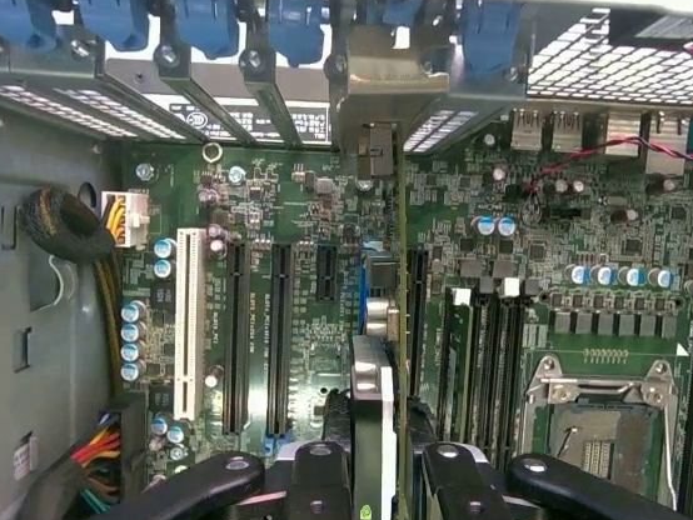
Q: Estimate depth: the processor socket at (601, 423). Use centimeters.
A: 23.6cm.
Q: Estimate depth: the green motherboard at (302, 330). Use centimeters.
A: 23.1cm.
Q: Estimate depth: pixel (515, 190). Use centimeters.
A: 21.6cm.
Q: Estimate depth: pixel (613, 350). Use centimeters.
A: 23.5cm.
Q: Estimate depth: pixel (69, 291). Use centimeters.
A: 18.8cm.
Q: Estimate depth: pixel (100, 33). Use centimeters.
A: 10.5cm.
